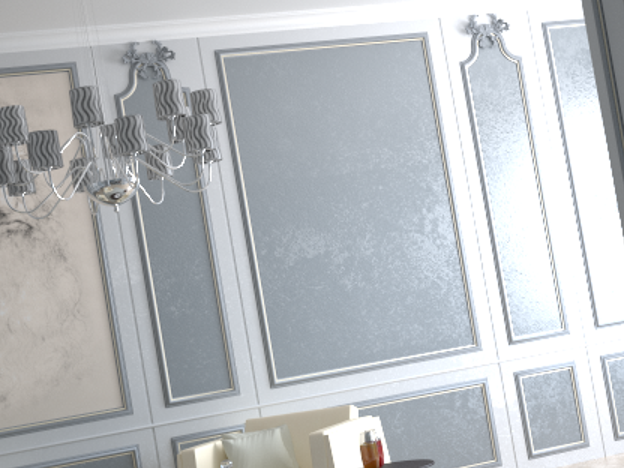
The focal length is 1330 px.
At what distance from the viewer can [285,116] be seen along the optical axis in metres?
7.30

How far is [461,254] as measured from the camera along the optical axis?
758 centimetres

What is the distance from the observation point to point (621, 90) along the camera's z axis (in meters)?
3.96

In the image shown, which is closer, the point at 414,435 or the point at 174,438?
the point at 174,438

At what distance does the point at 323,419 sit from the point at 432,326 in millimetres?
1210

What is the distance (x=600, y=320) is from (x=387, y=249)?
142cm

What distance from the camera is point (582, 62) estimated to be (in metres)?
8.06

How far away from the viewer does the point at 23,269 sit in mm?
6669

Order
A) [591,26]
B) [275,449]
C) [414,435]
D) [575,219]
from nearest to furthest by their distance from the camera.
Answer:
1. [591,26]
2. [275,449]
3. [414,435]
4. [575,219]

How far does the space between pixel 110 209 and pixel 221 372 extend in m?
1.03

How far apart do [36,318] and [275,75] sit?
1.87 metres

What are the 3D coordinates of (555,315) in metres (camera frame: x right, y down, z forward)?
(1.42, 0.48, 7.76)

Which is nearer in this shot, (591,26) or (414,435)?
(591,26)

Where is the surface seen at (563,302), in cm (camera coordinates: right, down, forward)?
(146, 40, 778)

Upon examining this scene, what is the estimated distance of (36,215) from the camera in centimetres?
673

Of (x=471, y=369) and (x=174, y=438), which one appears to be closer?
(x=174, y=438)

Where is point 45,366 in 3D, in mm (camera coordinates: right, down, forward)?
(-1342, 669, 6645)

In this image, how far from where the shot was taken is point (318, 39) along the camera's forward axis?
743cm

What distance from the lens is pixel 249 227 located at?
713 cm

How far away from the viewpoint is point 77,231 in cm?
680

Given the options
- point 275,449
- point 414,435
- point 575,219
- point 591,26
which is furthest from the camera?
point 575,219

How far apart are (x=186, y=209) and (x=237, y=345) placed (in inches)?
30.4

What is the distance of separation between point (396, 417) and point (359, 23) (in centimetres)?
221
